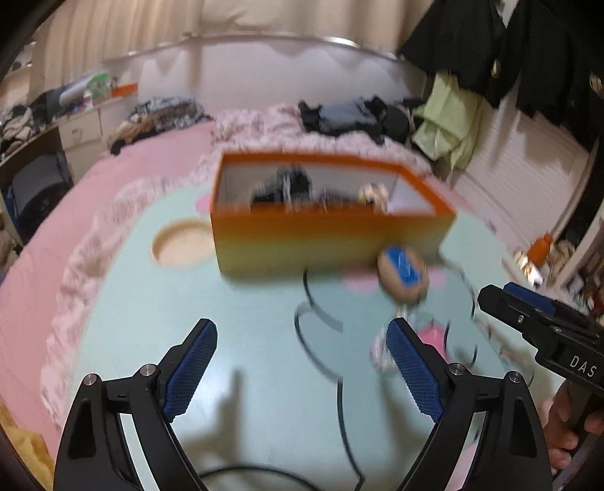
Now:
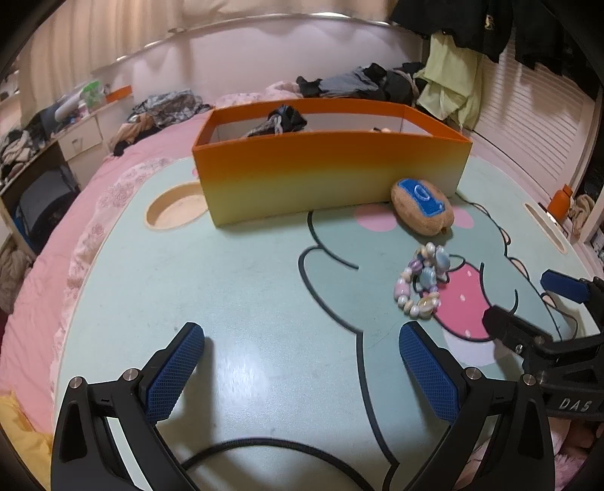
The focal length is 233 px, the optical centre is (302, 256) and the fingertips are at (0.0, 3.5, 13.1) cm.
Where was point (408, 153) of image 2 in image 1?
[396, 225]
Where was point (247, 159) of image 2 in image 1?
[257, 228]
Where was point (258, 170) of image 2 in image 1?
[266, 238]
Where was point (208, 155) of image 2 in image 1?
[223, 221]
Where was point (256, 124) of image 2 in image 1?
[264, 175]
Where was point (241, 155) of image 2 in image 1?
[252, 224]
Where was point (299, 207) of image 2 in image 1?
[296, 262]
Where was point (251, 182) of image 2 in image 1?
[259, 246]
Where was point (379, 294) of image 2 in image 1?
[358, 350]
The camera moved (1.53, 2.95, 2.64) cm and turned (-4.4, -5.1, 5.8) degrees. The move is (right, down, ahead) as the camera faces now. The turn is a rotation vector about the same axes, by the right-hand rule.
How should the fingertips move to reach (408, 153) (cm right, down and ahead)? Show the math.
In image 1: (396, 225)
Lens distortion: too large to triangulate
Depth ≈ 15.2 cm
Right of the camera ≈ 8.1 cm
Down from the camera ≈ -7.8 cm
From the fingertips = (right, down, depth) − fingertips = (8.1, -7.8, 15.2) − (0.0, 3.5, 13.1) = (8.1, -11.3, 2.1) cm
Between the fingers? no
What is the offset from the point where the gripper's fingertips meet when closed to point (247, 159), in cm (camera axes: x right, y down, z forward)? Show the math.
In image 1: (257, 228)
Lens distortion: too large to triangulate
Depth ≈ 13.6 cm
Right of the camera ≈ -3.5 cm
Down from the camera ≈ -6.1 cm
From the fingertips = (right, down, depth) − fingertips = (-3.5, -6.1, 13.6) − (0.0, 3.5, 13.1) = (-3.5, -9.6, 0.5) cm
Between the fingers? no
